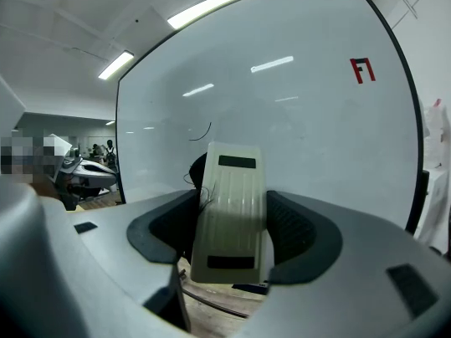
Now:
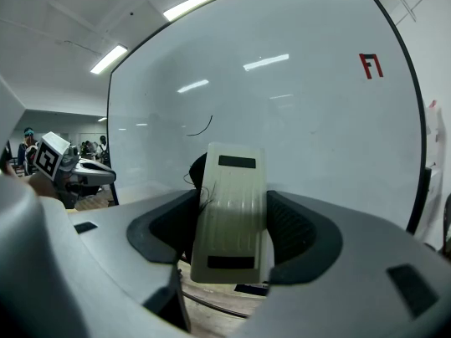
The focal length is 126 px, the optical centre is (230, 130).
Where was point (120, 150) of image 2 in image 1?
[128, 152]
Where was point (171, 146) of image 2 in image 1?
[177, 149]
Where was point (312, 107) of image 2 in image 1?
[314, 109]
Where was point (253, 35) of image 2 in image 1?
[256, 40]
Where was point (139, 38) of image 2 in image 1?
[146, 46]
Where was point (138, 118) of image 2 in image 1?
[145, 122]
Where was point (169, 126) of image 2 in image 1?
[176, 129]
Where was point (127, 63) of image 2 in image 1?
[136, 69]
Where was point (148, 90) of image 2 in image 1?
[156, 95]
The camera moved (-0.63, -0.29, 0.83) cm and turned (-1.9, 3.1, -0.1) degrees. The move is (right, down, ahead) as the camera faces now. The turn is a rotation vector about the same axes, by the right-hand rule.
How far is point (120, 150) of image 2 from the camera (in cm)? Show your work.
Match in image 1: (128, 152)
Lens distortion: too large to triangulate
Depth ≈ 47.6 cm
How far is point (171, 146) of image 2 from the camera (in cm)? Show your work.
Match in image 1: (177, 149)
Lens distortion: small
With the camera's turn undone = (177, 149) rotated by (1.9, -3.1, 0.1) degrees = (169, 145)
Disparity in x = 169 − 171 = -2 px, too small to triangulate
Depth ≈ 34.7 cm
